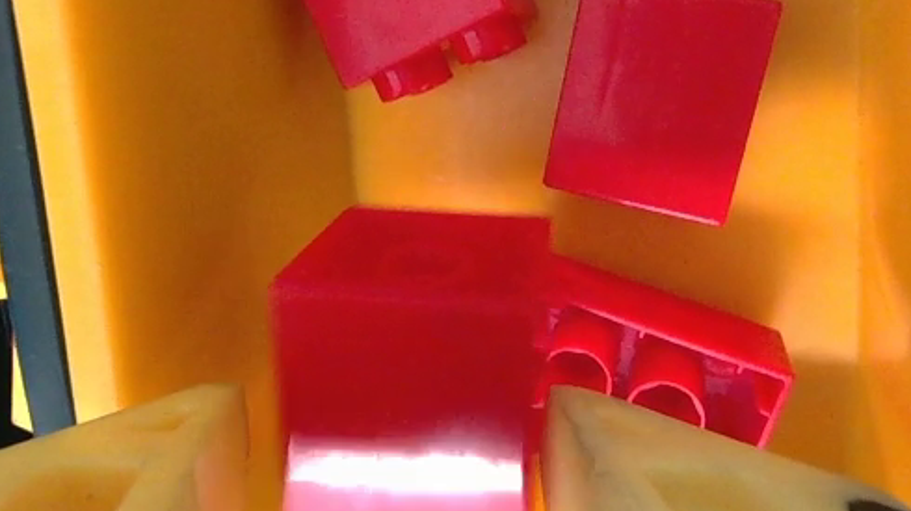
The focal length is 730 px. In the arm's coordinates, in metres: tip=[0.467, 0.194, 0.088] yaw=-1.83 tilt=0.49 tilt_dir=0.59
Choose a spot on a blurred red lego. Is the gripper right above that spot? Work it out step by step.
Blurred red lego: pixel (406, 400)
Where the gripper would land: (393, 420)
Error right in the picture ≈ 0.004 m
Error up in the picture ≈ 0.005 m
Picture right, in the arm's axes = (cos(yaw), sin(yaw)) = (cos(-1.83), sin(-1.83)) = (-0.256, -0.967)
Picture up, in the arm's axes = (-sin(yaw), cos(yaw)) = (0.967, -0.256)
Move = error right * picture right + error up * picture up = 0.004 * (-0.256, -0.967) + 0.005 * (0.967, -0.256) = (0.004, -0.005) m
Target = tip + move = (0.467, 0.194) + (0.004, -0.005) = (0.471, 0.189) m
Length of the move = sqrt(0.004^2 + (-0.005)^2) = 0.006 m
Lined up (within 0.02 m)? 0.006 < 0.02, so yes
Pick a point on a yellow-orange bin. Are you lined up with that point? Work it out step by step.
Yellow-orange bin: pixel (144, 86)
Where the gripper would land: (393, 420)
Error right in the picture ≈ -0.038 m
Error up in the picture ≈ 0.043 m
Picture right, in the arm's axes = (cos(yaw), sin(yaw)) = (cos(-1.83), sin(-1.83)) = (-0.256, -0.967)
Picture up, in the arm's axes = (-sin(yaw), cos(yaw)) = (0.967, -0.256)
Move = error right * picture right + error up * picture up = -0.038 * (-0.256, -0.967) + 0.043 * (0.967, -0.256) = (0.051, 0.026) m
Target = tip + move = (0.467, 0.194) + (0.051, 0.026) = (0.518, 0.220) m
Length of the move = sqrt(0.051^2 + 0.026^2) = 0.057 m
Lined up (within 0.02 m)? 0.057 >= 0.02, so no
